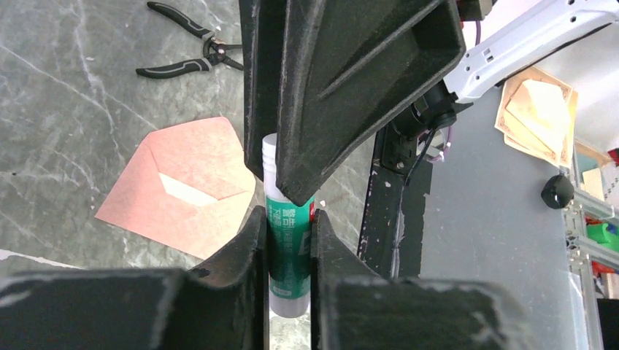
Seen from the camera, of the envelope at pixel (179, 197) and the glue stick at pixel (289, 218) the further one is the envelope.
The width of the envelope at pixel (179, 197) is 6.4 in.
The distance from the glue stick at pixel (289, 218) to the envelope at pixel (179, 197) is 13.6 in.
